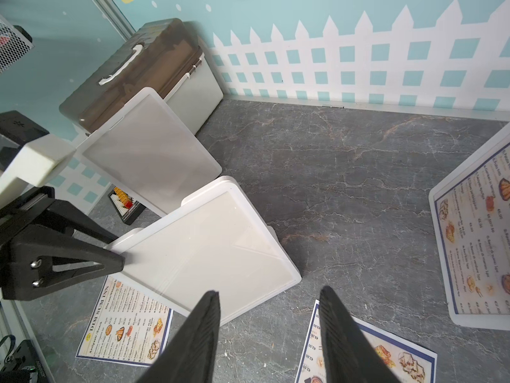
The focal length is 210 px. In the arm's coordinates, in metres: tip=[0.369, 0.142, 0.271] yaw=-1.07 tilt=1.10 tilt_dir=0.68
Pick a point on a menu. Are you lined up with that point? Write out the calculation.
Menu: at (508, 213)
Where the gripper would land if lowered straight down: (328, 335)
Error right in the image ≈ 0.190 m
Error up in the image ≈ 0.085 m
Image right, in the arm's axes = (cos(yaw), sin(yaw)) = (cos(-1.07), sin(-1.07)) = (0.480, -0.877)
Image up, in the arm's axes = (-sin(yaw), cos(yaw)) = (0.877, 0.480)
Move = error right · image right + error up · image up = 0.190 · (0.480, -0.877) + 0.085 · (0.877, 0.480) = (0.166, -0.126) m
Target = tip + move = (0.369, 0.142) + (0.166, -0.126) = (0.535, 0.016) m
Distance to move = √(0.166² + (-0.126)²) = 0.208 m
Lined up (within 0.02 m)? 0.208 ≥ 0.02, so no
